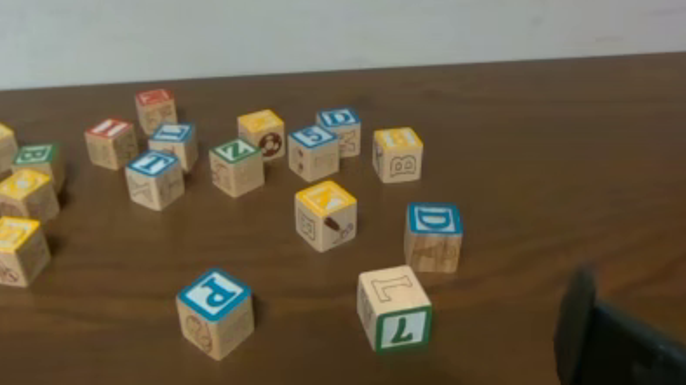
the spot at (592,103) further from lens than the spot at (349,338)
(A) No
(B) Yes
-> (B)
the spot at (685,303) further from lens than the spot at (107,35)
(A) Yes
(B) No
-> (B)
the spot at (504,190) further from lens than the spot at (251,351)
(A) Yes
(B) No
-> (A)
